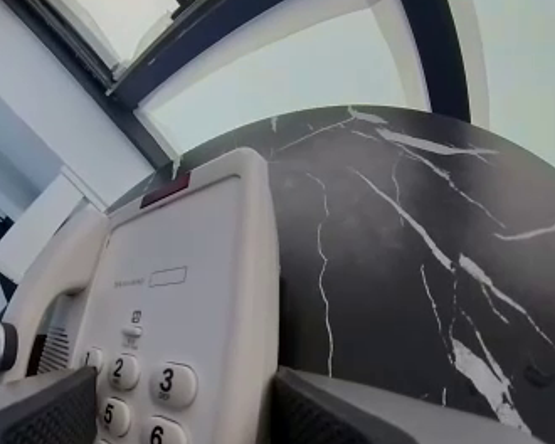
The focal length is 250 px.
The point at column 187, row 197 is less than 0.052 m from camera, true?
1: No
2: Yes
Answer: 1
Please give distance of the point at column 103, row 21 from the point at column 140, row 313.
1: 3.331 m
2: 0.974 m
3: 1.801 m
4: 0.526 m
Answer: 2
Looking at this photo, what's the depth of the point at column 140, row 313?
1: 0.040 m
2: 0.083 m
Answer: 2
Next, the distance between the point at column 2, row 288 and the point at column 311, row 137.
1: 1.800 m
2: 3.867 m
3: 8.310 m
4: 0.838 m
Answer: 1
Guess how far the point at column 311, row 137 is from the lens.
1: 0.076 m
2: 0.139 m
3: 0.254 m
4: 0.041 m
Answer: 3
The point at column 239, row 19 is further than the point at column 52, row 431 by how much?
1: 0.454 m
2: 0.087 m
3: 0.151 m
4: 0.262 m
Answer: 1
